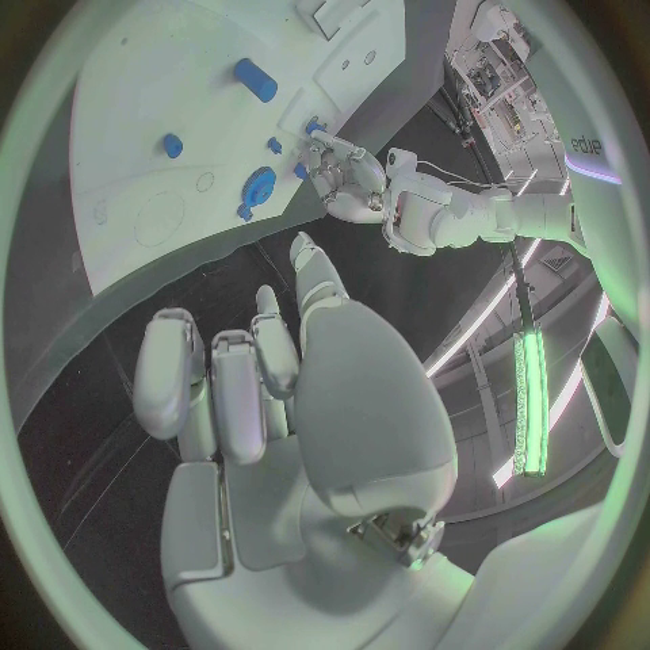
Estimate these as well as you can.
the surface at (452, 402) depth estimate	86 inches
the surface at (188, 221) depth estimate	7 inches
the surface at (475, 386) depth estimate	82 inches
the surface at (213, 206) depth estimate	8 inches
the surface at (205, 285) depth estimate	28 inches
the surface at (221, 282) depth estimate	30 inches
